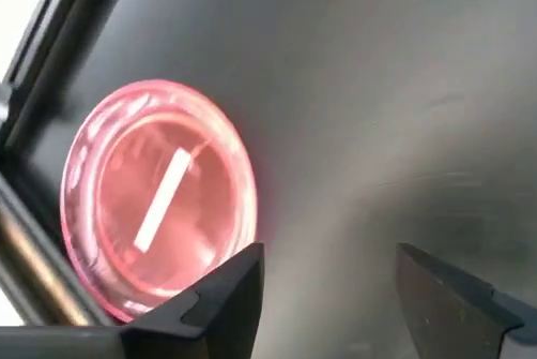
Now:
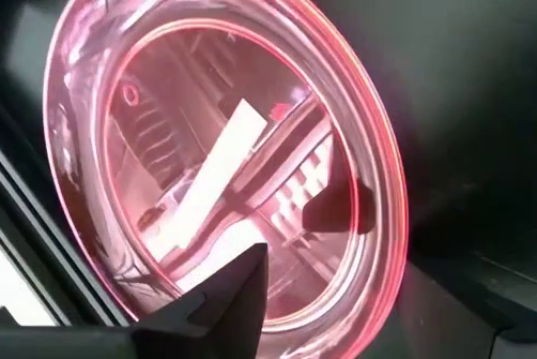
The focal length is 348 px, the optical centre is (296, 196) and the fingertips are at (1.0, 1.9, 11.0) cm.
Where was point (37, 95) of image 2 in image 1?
[51, 175]
